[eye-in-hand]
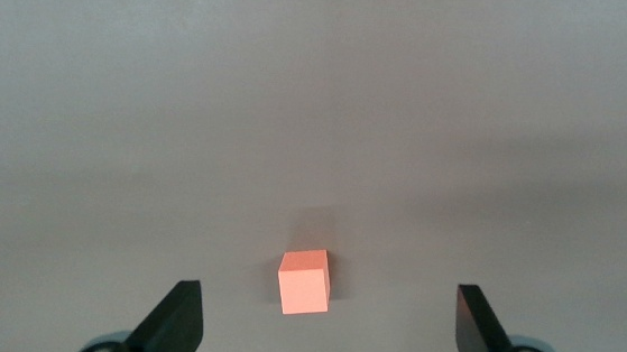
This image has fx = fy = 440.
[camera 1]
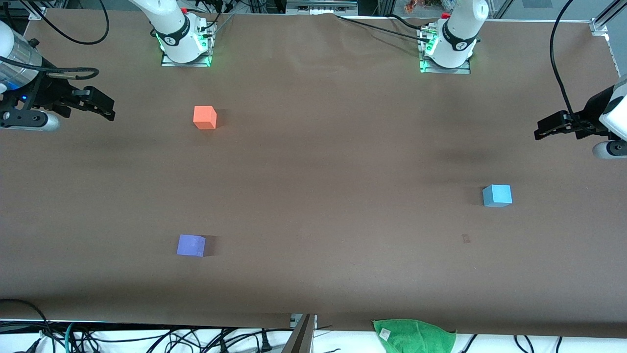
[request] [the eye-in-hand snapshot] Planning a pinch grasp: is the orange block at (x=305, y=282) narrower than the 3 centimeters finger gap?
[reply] no
